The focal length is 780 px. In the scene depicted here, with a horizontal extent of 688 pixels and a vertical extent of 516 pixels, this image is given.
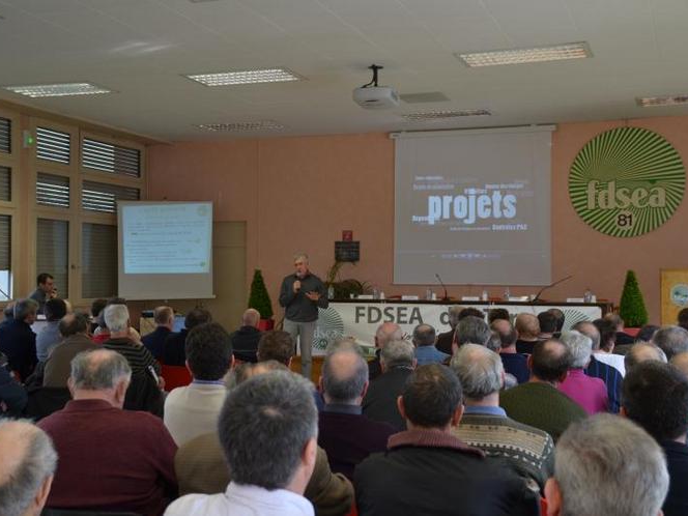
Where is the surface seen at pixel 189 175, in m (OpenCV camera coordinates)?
(-2.36, -1.25, 11.92)

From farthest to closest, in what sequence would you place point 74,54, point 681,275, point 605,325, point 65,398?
point 681,275 → point 74,54 → point 605,325 → point 65,398

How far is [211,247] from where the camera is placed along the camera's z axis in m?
11.7

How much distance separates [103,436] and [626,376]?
1.65 metres

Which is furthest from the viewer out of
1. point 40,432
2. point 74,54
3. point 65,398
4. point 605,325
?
point 74,54

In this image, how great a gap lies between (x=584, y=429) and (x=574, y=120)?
29.5ft

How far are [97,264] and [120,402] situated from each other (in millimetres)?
8836

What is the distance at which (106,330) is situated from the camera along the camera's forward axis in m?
5.97

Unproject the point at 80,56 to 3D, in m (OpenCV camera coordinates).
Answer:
(-2.41, -1.84, 7.17)

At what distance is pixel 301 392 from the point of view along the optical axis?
1.78 meters

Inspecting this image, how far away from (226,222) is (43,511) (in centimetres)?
1010

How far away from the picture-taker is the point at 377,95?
7.36m

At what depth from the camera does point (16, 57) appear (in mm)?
7217

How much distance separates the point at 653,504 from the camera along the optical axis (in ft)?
4.89

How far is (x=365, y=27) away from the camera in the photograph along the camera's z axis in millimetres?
6306

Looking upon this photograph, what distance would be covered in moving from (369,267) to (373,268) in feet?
0.21

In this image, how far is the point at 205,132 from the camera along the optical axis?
1105 centimetres

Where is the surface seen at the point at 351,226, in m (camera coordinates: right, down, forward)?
(0.11, -0.45, 11.14)

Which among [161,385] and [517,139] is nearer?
[161,385]

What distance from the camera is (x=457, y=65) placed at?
7446mm

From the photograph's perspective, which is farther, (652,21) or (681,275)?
(681,275)

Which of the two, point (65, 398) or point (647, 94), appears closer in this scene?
point (65, 398)

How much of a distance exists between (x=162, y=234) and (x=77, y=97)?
2881 millimetres
